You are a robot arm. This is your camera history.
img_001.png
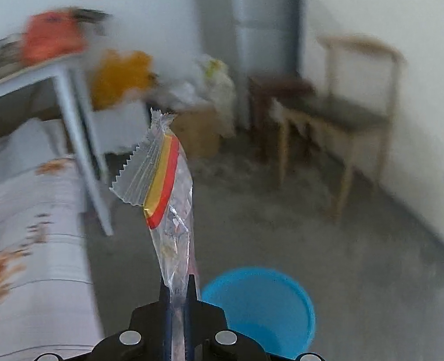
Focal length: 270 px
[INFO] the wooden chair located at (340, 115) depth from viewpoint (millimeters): 980
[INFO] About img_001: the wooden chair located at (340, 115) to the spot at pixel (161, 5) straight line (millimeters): 1656
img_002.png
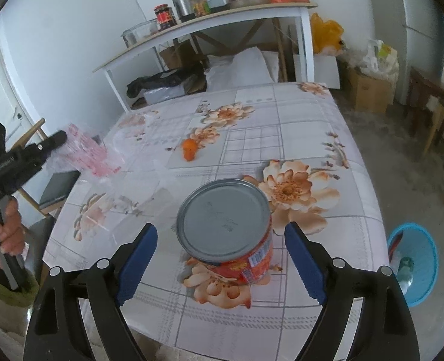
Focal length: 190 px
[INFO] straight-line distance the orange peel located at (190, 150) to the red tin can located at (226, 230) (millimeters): 233
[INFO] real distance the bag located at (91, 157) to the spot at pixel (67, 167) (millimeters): 37
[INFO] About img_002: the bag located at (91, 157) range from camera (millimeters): 181
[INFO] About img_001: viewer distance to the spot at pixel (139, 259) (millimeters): 915
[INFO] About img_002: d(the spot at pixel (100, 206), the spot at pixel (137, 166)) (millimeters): 112
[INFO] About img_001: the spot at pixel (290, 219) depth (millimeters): 1094
